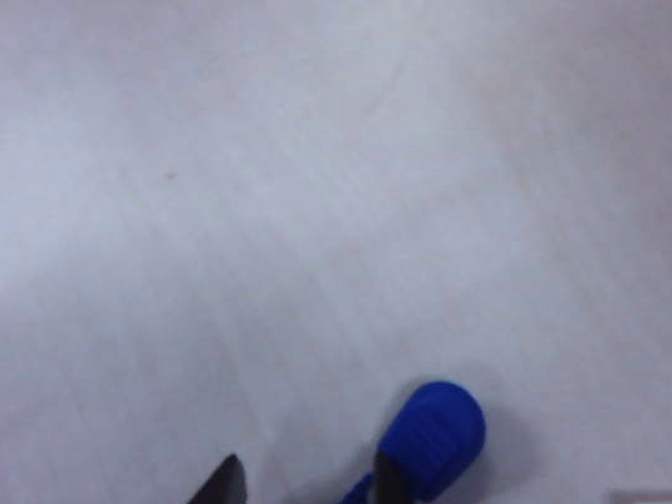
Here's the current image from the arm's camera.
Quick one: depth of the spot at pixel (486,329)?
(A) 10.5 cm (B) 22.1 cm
(A) 10.5 cm
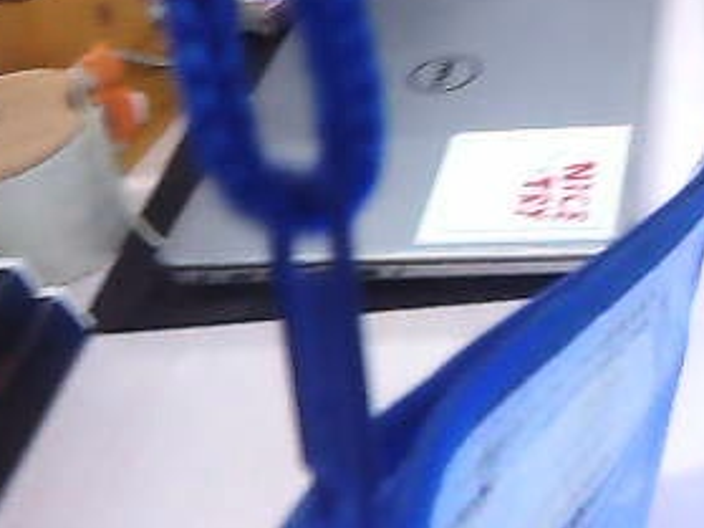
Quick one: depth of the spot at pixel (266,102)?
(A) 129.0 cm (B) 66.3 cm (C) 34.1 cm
(B) 66.3 cm
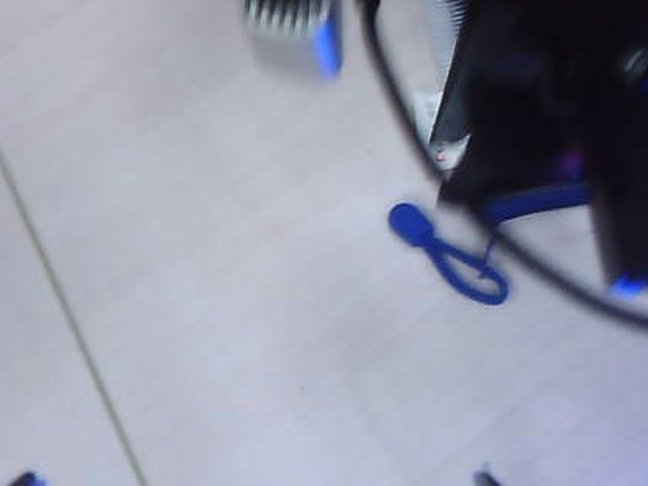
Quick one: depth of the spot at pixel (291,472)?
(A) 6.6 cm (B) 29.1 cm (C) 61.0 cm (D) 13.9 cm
(B) 29.1 cm
